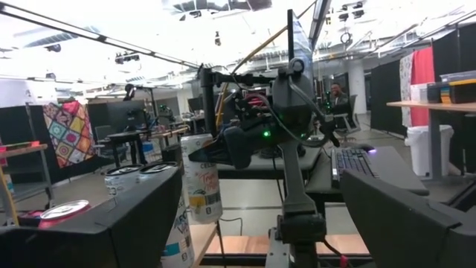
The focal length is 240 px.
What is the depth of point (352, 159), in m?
0.964
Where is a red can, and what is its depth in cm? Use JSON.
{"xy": [68, 209], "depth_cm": 31.9}
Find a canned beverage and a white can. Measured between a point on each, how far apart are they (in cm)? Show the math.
Canned beverage: at (175, 254), depth ~ 34.0 cm
White can: at (201, 177), depth ~ 40.7 cm
Difference in the image plane ~ 10.1 cm
Depth difference = 40.7 - 34.0 = 6.7 cm
Straight-line distance = sqrt(difference in the image plane**2 + depth difference**2) = sqrt(10.1**2 + 6.7**2) = 12.1 cm
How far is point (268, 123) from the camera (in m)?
0.396
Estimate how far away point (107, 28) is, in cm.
338.8
